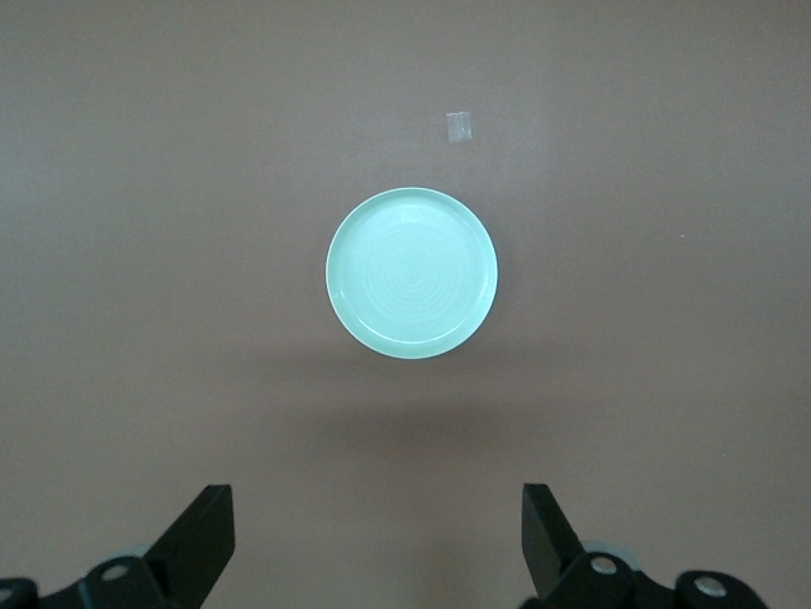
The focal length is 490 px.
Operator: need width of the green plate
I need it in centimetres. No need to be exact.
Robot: 19 cm
